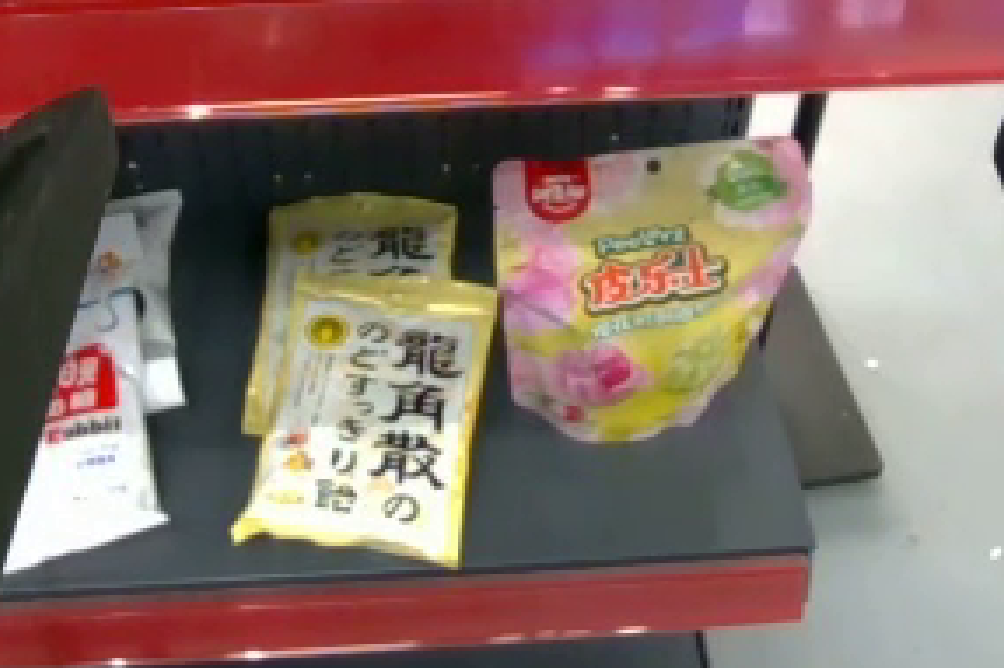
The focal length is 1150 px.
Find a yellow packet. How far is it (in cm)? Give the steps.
Location: (369, 445)
Edge pixels: (276, 401), (470, 430)
Size in pixels = √((470 - 276)² + (430 - 401)²) = 196 px
True size ≈ 12.5 cm
Distance from the camera = focal length × true size / size in pixels = 1150 × 12.5 / 196 = 73.3 cm
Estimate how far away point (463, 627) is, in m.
0.70
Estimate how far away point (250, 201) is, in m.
0.86
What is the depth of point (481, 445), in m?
0.75
